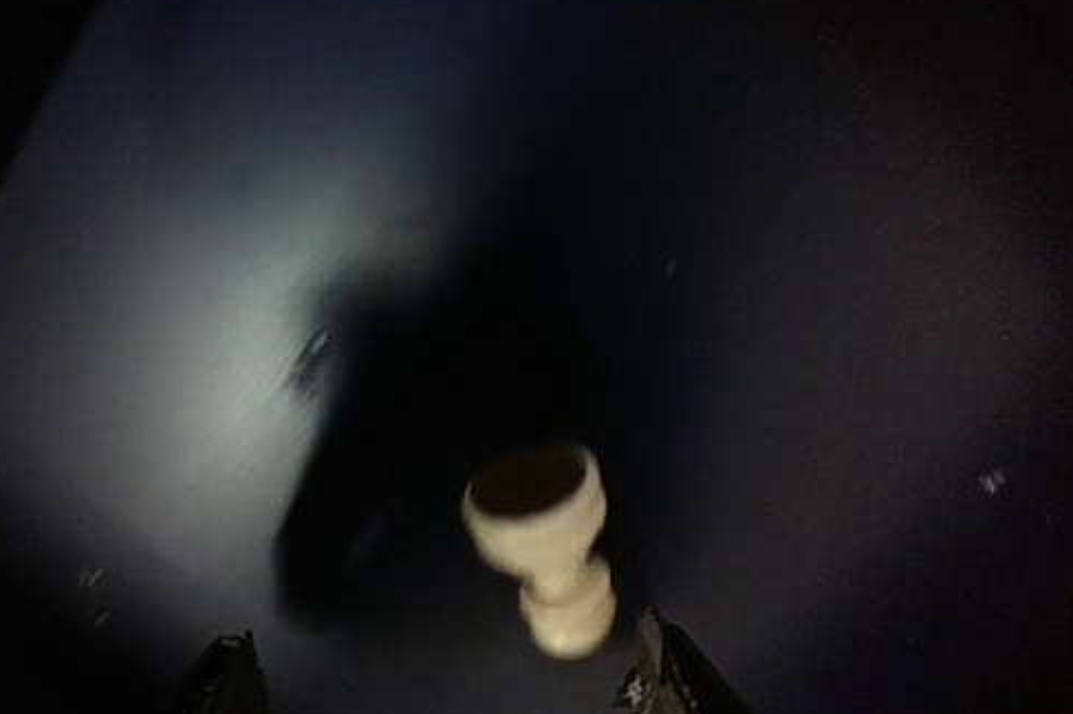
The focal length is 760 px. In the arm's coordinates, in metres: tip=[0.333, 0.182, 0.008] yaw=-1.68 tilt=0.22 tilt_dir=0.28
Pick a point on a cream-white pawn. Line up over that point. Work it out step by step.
Cream-white pawn: pixel (536, 507)
Where the gripper would land: (449, 630)
Gap right in the image ≈ 0.011 m
Gap up in the image ≈ 0.025 m
Image right, in the arm's axes = (cos(yaw), sin(yaw)) = (cos(-1.68), sin(-1.68)) = (-0.109, -0.994)
Image up, in the arm's axes = (-sin(yaw), cos(yaw)) = (0.994, -0.109)
Move = gap right × image right + gap up × image up = 0.011 × (-0.109, -0.994) + 0.025 × (0.994, -0.109) = (0.024, -0.014) m
Goal = tip + move = (0.333, 0.182) + (0.024, -0.014) = (0.357, 0.168) m
Length of the move = √(0.024² + (-0.014)²) = 0.028 m
Lined up before the move (within 0.02 m)? 0.028 ≥ 0.02, so no
